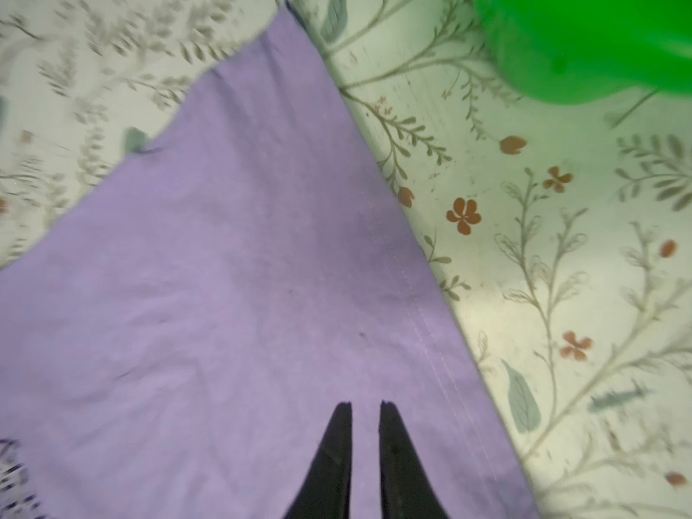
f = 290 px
1. Relative to the gripper, how far over to the left or right is the lavender cloth t-shirt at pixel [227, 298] (centimeters)? Use signs: + is right.
-8.2
2. What is the remaining forward travel for the fingers to reach the lavender cloth t-shirt (centimeters)?
8.4
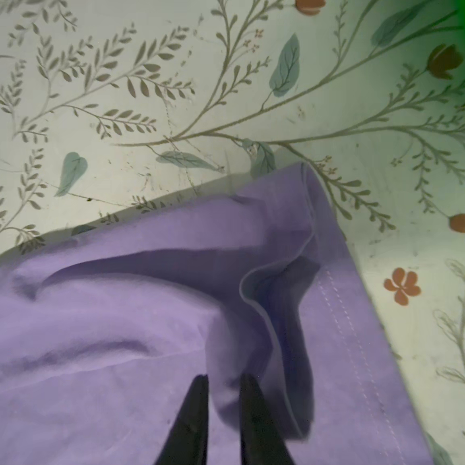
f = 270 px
3. Relative to the gripper, how far over to the left or right is the lavender cloth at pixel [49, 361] (centimeters)? Positive means right.
-11.5
4. What is the remaining forward travel for the fingers to reach the lavender cloth (centimeters)?
6.6
